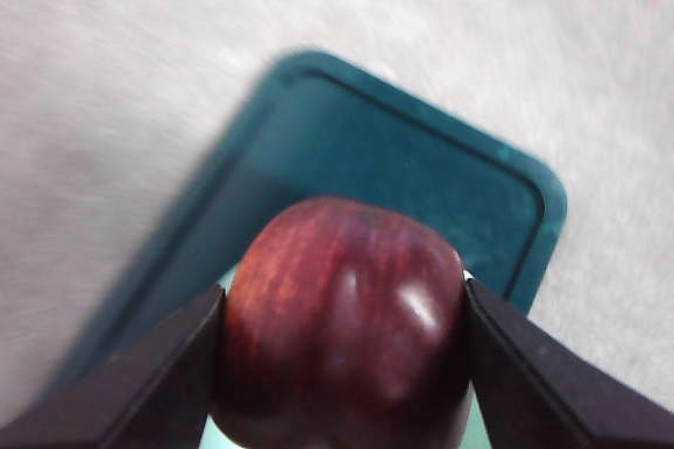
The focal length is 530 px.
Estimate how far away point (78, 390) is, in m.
0.080
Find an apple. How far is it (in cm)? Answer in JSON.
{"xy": [342, 355], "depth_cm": 9.4}
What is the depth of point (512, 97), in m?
0.284
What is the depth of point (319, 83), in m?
0.276
